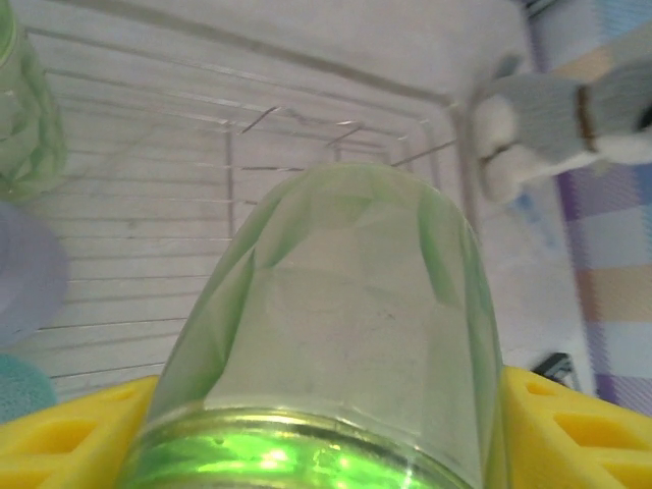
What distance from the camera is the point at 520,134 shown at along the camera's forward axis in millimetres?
479

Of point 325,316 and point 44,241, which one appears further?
point 44,241

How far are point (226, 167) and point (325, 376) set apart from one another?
12.18 inches

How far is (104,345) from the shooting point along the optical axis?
28.7cm

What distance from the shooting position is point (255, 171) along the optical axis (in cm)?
36.8

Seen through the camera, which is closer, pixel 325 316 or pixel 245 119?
pixel 325 316

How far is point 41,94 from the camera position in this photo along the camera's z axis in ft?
0.63

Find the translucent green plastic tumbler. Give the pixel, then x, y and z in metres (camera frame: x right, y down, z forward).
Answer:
[337,327], at (0.003, 0.015, 0.075)

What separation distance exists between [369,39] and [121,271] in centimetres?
37.4

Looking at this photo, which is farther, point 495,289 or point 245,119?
point 495,289

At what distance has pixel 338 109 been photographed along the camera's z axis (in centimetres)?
42.8

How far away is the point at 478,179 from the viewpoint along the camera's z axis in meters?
0.53

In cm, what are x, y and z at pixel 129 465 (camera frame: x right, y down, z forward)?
(-3.3, 3.8, 6.8)

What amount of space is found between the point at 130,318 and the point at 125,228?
6.8 centimetres

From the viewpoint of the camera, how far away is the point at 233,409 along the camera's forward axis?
65 mm

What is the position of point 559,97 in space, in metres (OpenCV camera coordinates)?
(0.272, -0.169, 0.450)

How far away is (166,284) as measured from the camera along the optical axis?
1.034ft

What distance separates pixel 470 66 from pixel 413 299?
577 mm
